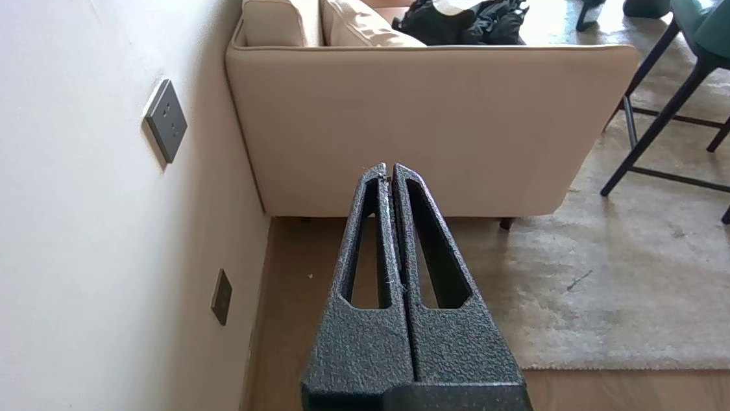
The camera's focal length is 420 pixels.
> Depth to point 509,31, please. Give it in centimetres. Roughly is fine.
121 cm
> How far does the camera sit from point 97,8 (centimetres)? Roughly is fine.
41 cm
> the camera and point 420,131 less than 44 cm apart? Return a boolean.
False
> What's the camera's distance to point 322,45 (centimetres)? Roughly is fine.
104 cm
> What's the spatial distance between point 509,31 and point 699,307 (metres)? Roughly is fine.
0.95 m
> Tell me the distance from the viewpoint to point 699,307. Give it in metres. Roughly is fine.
1.21 m
